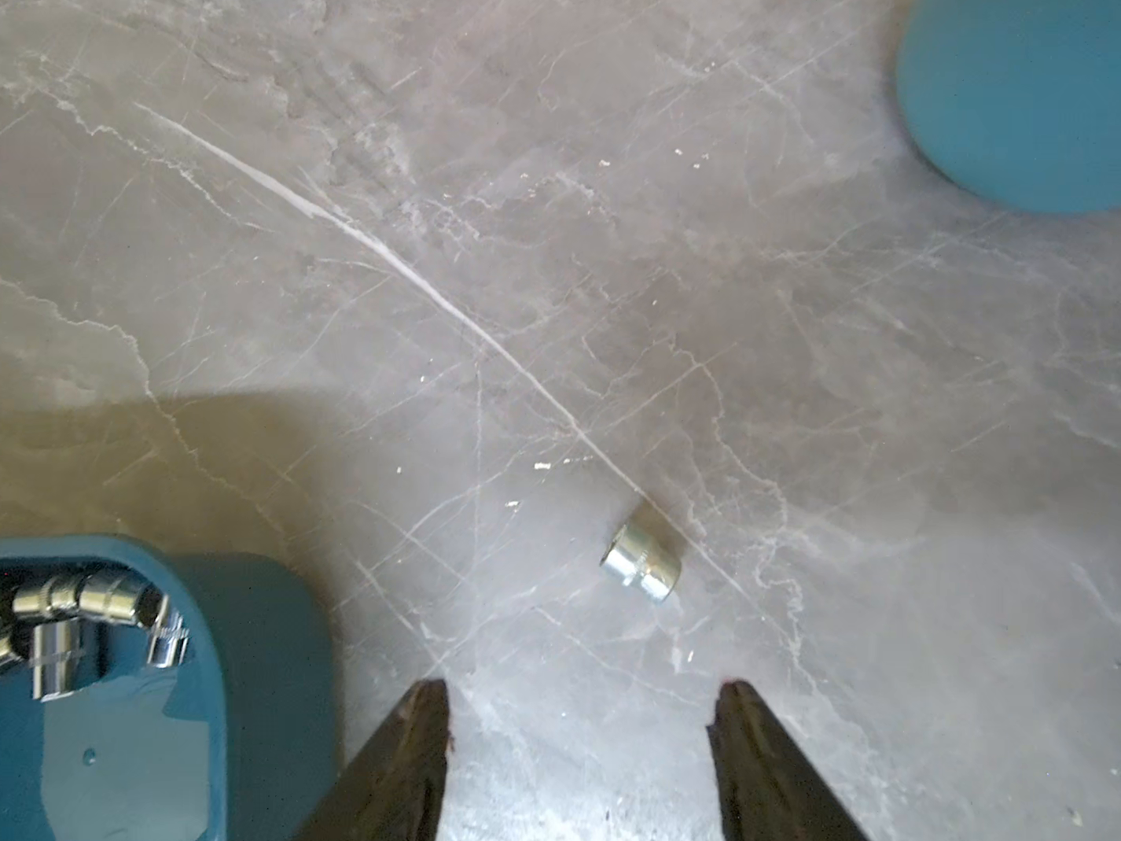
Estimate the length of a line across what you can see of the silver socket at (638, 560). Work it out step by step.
Real size ≈ 2.4 cm
Edge pixels: (612, 542), (674, 586)
Size in the image = √((674 − 612)² + (586 − 542)²) = 76 px
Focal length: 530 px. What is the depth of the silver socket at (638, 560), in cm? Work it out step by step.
Depth = focal length × real size ÷ size in the image = 530 × 2.4 ÷ 76 = 16.7 cm
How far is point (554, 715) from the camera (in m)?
0.187
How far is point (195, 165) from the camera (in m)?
0.253
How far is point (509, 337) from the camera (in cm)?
21.1
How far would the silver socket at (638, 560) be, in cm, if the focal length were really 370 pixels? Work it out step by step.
Depth = focal length × real size ÷ size in the image = 370 × 2.4 ÷ 76 = 11.7 cm
